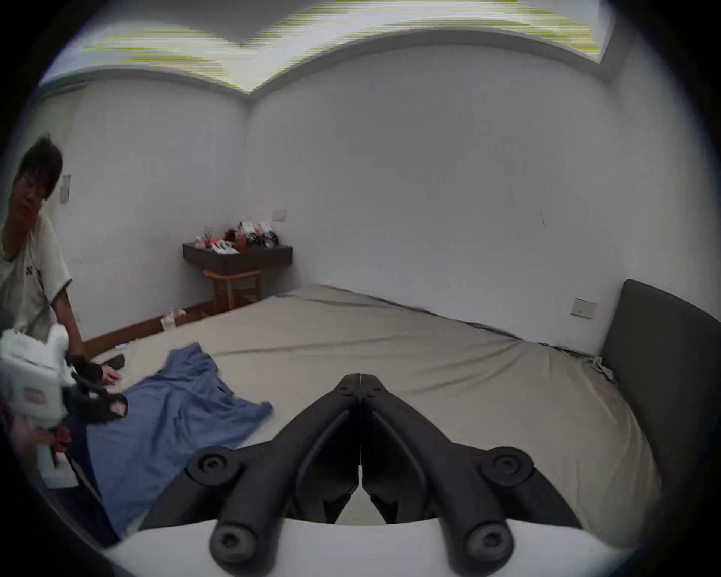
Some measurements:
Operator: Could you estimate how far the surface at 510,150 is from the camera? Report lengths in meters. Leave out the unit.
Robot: 0.77
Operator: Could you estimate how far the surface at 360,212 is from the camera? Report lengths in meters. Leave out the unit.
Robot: 1.26
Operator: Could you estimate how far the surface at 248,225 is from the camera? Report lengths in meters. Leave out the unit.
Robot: 1.39
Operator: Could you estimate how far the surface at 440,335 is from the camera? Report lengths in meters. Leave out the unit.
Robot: 0.93
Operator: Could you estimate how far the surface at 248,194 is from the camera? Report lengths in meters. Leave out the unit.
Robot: 1.74
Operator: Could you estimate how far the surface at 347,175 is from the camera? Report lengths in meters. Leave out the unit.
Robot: 1.24
